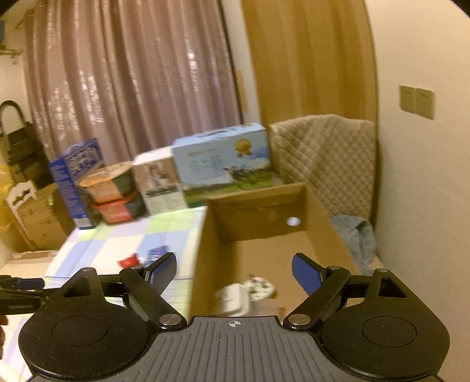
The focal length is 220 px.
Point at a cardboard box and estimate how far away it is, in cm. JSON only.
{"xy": [229, 159], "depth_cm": 60.7}
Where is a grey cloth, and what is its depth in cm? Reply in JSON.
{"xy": [354, 230], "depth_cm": 73.6}
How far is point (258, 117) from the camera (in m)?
0.742
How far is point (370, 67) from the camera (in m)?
0.594
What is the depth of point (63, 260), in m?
0.530
